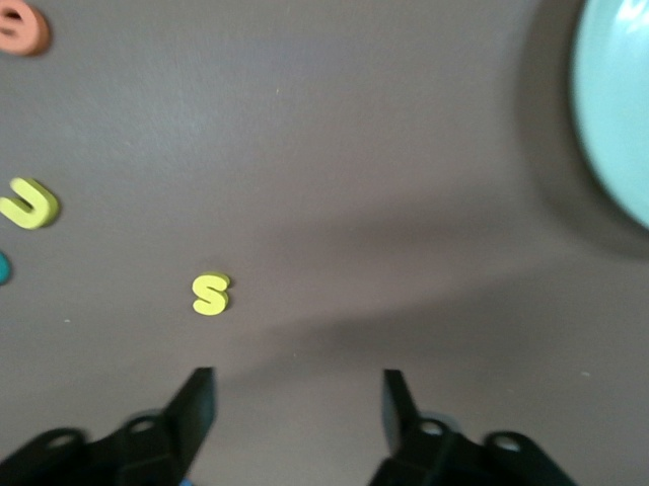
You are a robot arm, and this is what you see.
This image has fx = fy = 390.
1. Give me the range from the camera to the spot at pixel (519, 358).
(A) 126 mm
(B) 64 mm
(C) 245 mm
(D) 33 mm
C
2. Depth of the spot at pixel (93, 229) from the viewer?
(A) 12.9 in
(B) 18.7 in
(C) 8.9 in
C
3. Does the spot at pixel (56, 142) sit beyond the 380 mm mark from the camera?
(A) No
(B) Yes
A
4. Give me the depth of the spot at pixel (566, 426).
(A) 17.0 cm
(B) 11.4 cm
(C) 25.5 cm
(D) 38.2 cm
C
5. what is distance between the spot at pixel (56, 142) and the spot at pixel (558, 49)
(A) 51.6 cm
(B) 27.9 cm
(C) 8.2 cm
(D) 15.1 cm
B
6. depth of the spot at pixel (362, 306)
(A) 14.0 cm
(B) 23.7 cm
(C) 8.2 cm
B
